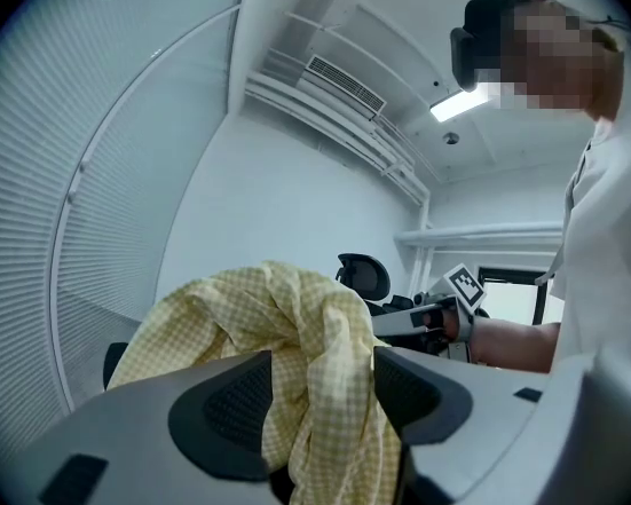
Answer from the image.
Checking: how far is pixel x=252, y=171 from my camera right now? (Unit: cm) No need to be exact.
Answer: 176
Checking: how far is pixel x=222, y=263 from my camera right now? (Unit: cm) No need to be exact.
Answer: 153
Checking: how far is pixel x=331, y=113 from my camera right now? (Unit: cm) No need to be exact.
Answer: 168
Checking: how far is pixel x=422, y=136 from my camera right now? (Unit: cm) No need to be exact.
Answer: 212
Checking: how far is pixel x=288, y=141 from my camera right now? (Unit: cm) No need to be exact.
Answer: 201
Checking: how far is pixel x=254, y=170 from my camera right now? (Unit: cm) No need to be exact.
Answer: 177
